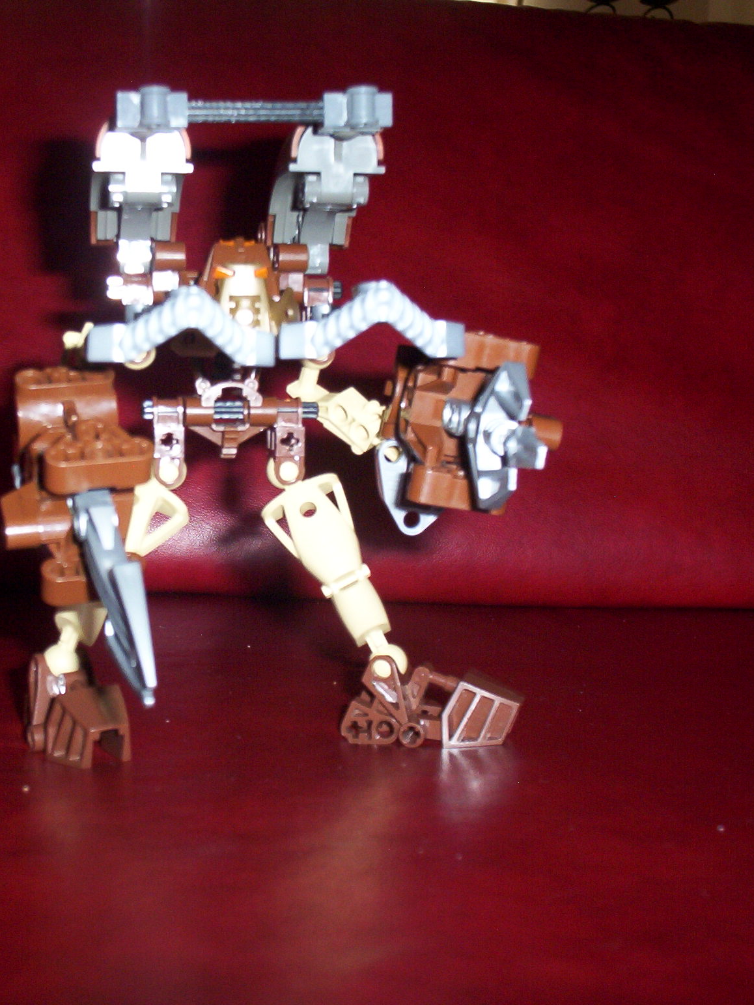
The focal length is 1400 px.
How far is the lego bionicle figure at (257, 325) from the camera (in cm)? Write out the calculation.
Edges: (355, 84), (359, 744)
True span ≈ 16.0 cm
Span in pixels = sqrt((359 - 355)^2 + (744 - 84)^2) = 660 px
Depth = focal length * true span / span in pixels = 1400 * 16.0 / 660 = 33.9 cm
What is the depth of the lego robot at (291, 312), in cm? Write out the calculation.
Edges: (355, 84), (359, 745)
True span ≈ 16.0 cm
Span in pixels = sqrt((359 - 355)^2 + (745 - 84)^2) = 661 px
Depth = focal length * true span / span in pixels = 1400 * 16.0 / 661 = 33.9 cm
